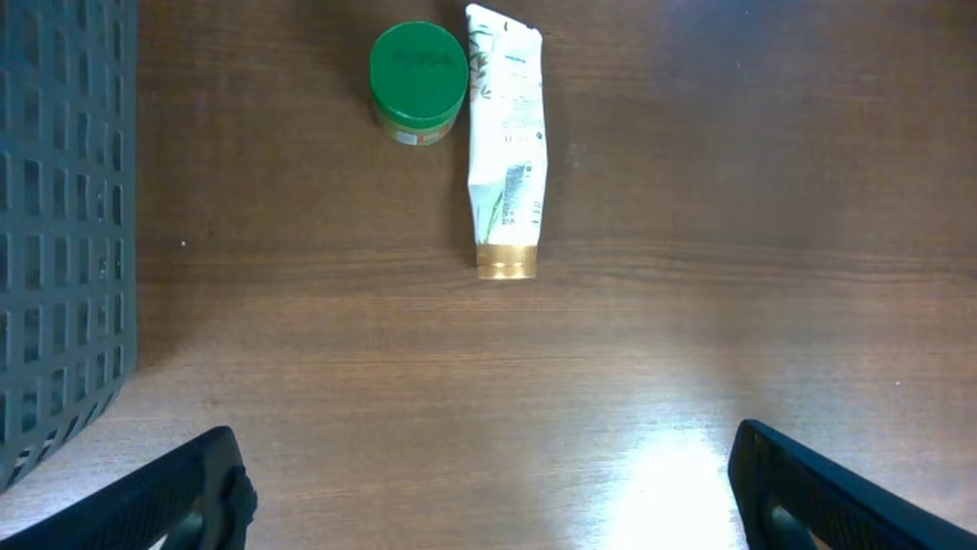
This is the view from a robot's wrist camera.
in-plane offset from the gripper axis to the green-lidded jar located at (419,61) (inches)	left 1.9; up 2.2
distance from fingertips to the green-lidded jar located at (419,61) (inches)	11.7
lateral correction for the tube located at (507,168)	right
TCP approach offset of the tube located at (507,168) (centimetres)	31.3
